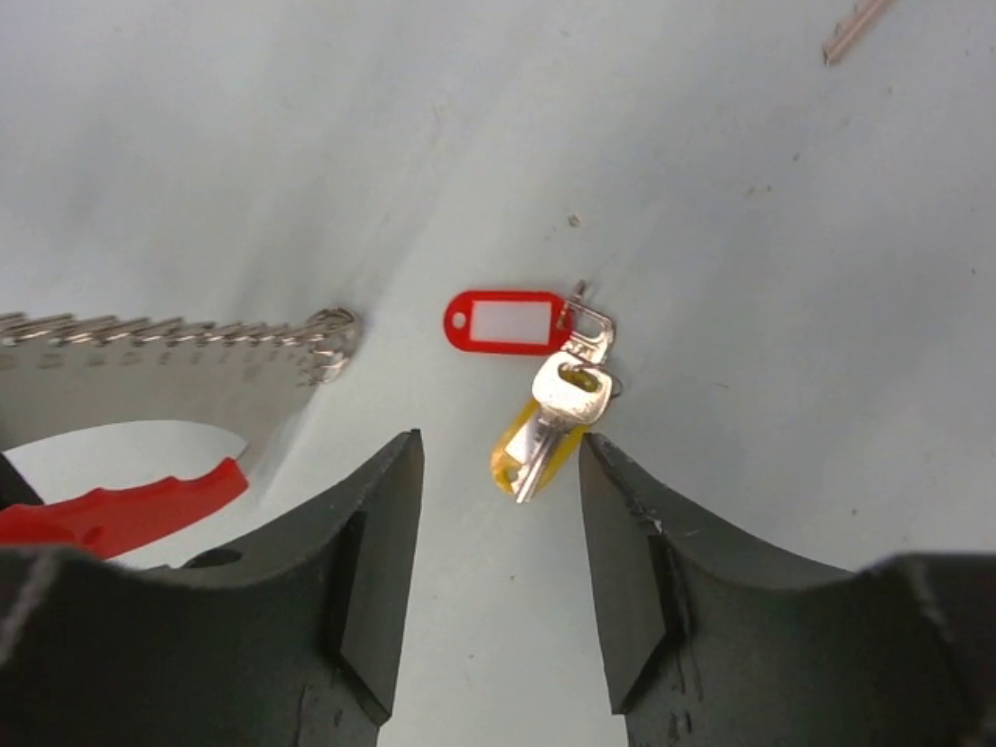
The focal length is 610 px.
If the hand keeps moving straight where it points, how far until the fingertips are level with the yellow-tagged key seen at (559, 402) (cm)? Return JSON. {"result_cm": 4.0}
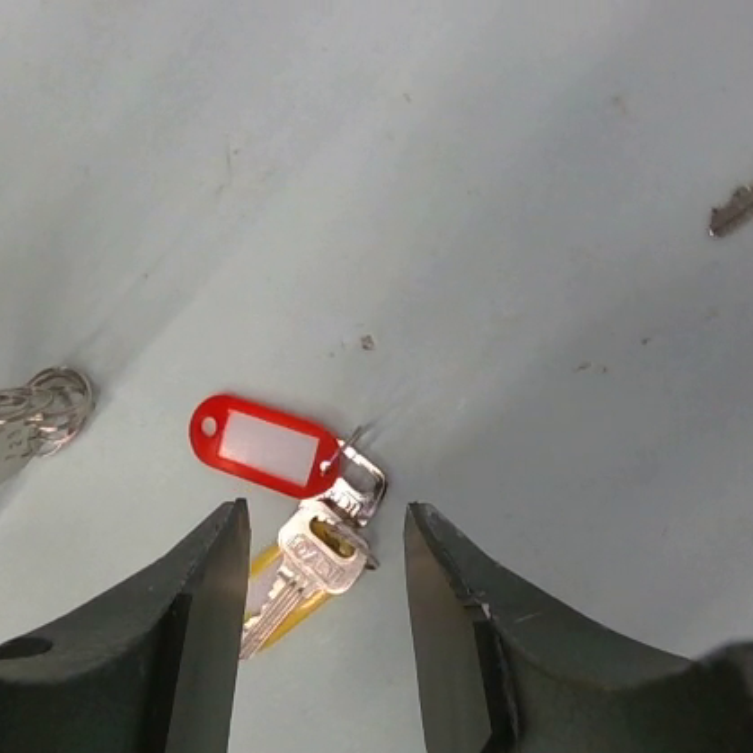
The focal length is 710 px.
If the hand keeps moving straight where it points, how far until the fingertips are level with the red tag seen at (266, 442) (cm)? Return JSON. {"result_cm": 4.4}
